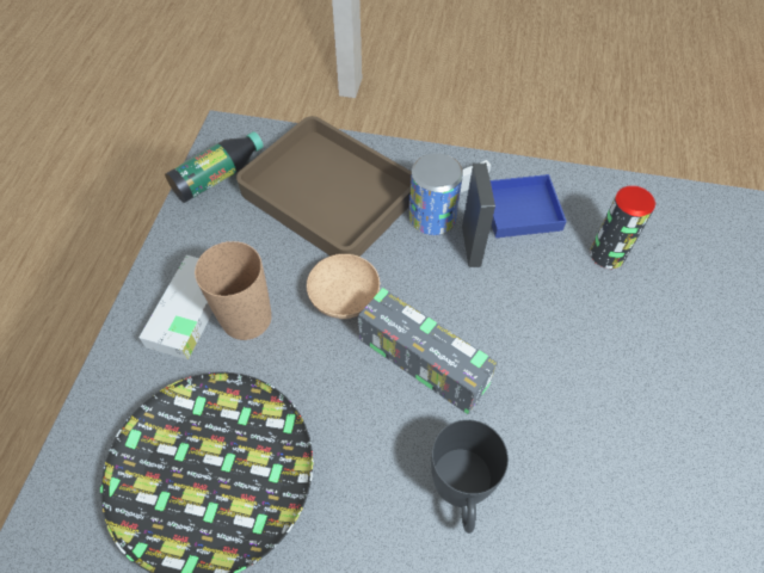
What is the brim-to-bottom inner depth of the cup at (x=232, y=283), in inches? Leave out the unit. 4.9
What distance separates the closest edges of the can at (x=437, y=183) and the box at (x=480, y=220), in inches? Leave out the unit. 0.4
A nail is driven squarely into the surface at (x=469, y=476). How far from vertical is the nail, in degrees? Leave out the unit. 0
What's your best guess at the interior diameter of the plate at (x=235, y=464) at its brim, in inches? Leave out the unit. 9.8
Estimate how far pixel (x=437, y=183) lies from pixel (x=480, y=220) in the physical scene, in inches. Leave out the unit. 3.5
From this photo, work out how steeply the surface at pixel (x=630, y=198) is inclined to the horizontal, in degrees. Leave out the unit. 0
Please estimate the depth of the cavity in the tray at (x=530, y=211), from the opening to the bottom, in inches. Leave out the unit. 0.8
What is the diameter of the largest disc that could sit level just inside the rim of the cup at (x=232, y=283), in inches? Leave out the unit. 3.2
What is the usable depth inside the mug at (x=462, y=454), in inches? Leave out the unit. 3.3
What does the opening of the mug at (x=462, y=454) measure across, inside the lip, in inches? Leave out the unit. 3.3
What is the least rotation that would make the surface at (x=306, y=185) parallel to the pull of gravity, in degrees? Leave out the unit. 90
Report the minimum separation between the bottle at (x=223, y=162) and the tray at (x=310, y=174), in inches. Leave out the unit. 0.6
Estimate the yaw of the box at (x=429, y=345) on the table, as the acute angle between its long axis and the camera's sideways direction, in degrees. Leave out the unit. 37
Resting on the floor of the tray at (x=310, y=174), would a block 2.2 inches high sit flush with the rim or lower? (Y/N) N
